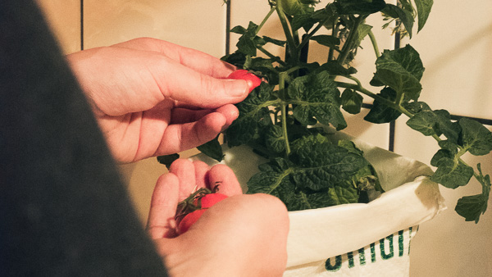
Q: Let me know how far beyond the point at (41, 196) the point at (294, 161) sits along the viewing direction.
A) 23.2cm B) 16.2cm C) 33.1cm
A: A
Q: What distance separates the cherry tomato at pixel (246, 77) from the camera?
A) 43.4cm B) 81.7cm C) 23.0cm D) 12.2cm
A: A
Q: From where this photo was taken, how far away is the green leaf at pixel (312, 174)?
A) 40.3cm B) 19.0cm
A: A
Q: Next, the distance between the green leaf at pixel (312, 174) and the cherry tomato at pixel (246, 77).
A) 9.8cm B) 19.5cm C) 4.9cm
A: A
